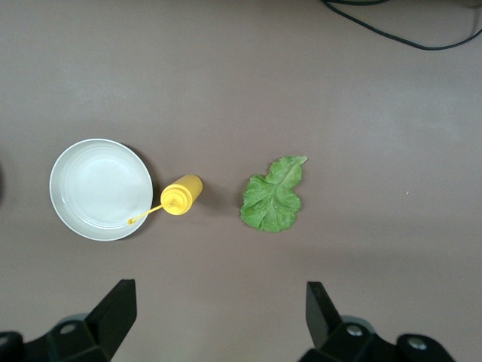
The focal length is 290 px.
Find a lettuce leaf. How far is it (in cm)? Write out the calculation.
Pixel: (272, 205)
Opposite edges: (267, 230), (276, 161)
Span in the image = sqrt((276 - 267)**2 + (230 - 161)**2) = 70 px
Physical span ~ 14.0 cm
Distance from the camera = focal length * physical span / span in the image = 290 * 14.0 / 70 = 58.0 cm
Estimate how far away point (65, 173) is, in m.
0.560
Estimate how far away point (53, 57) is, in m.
0.544
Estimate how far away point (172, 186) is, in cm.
44.1
